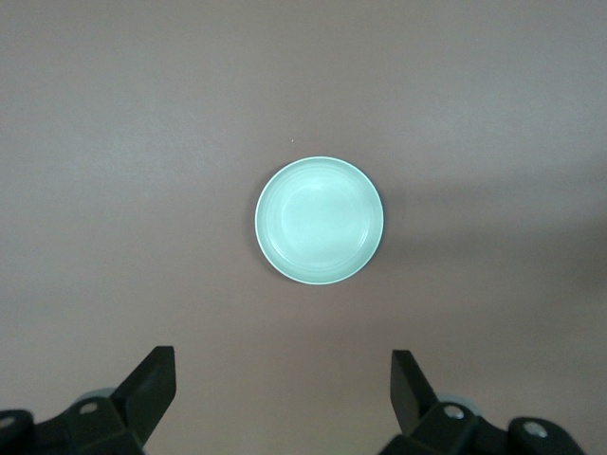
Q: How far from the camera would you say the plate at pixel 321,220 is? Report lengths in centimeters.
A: It's about 53.5 cm away.
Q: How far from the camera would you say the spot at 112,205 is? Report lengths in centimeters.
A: It's about 53.2 cm away.
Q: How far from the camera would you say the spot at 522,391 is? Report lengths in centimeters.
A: It's about 57.7 cm away.
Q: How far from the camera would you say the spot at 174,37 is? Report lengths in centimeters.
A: It's about 49.4 cm away.
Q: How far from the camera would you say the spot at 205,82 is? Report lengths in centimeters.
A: It's about 50.3 cm away.
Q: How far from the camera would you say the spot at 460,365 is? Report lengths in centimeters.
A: It's about 56.9 cm away.
